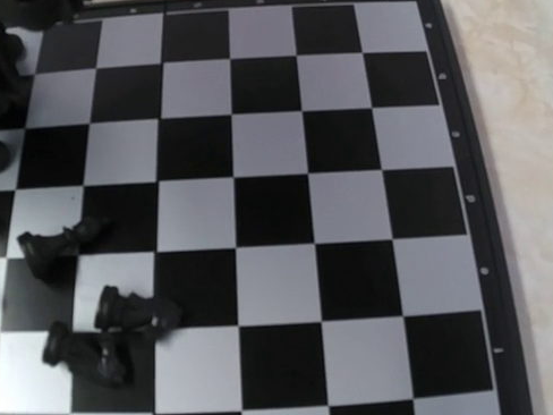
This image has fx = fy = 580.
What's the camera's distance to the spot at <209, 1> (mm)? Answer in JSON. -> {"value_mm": 284}
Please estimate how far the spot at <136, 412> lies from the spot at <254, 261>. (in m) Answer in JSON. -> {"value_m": 0.073}
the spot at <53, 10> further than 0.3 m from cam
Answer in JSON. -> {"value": false}
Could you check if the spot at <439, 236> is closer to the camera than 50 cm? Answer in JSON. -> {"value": true}
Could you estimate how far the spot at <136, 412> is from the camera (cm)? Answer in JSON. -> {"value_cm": 20.3}
